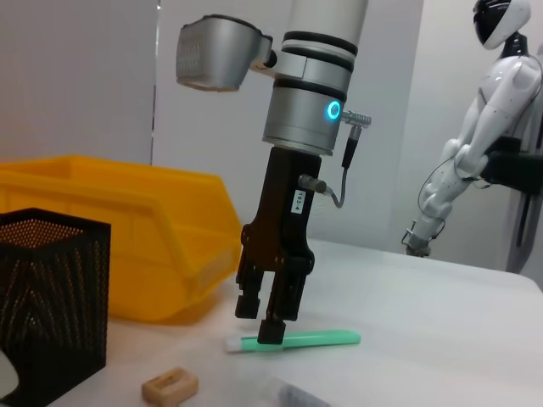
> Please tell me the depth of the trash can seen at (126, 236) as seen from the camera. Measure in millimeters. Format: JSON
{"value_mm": 439}
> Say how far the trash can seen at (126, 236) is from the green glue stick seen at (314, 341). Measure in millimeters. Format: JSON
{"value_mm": 183}
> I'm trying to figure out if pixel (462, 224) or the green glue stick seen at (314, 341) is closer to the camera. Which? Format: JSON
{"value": "green glue stick seen at (314, 341)"}
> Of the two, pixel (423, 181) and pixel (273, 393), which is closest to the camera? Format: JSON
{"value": "pixel (273, 393)"}
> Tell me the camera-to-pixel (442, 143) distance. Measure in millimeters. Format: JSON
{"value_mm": 2478}
